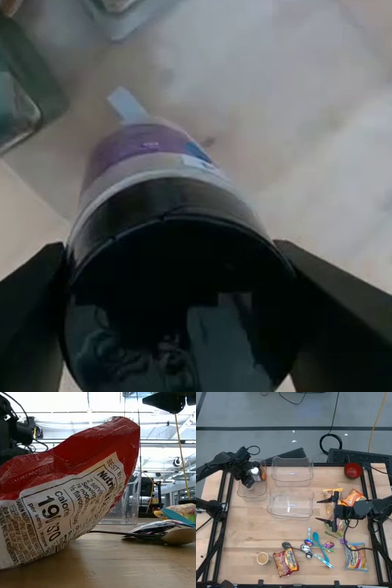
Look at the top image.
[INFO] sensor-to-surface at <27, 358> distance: 7 centimetres
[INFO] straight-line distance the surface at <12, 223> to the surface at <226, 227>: 15 centimetres
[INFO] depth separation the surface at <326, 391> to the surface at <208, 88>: 11 centimetres
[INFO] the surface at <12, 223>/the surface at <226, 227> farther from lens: The surface at <12, 223>
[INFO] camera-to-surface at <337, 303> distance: 8 centimetres
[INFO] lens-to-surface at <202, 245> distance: 8 centimetres
